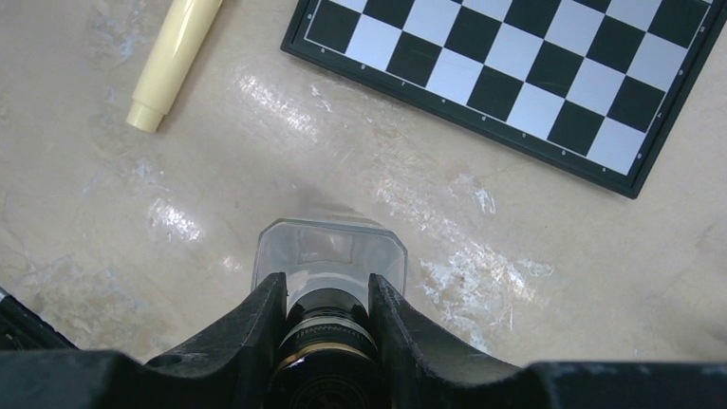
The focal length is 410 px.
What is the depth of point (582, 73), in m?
0.326
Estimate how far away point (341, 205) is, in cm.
36.6
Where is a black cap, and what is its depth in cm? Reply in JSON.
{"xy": [328, 402], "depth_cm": 8.9}
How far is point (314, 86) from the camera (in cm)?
35.8
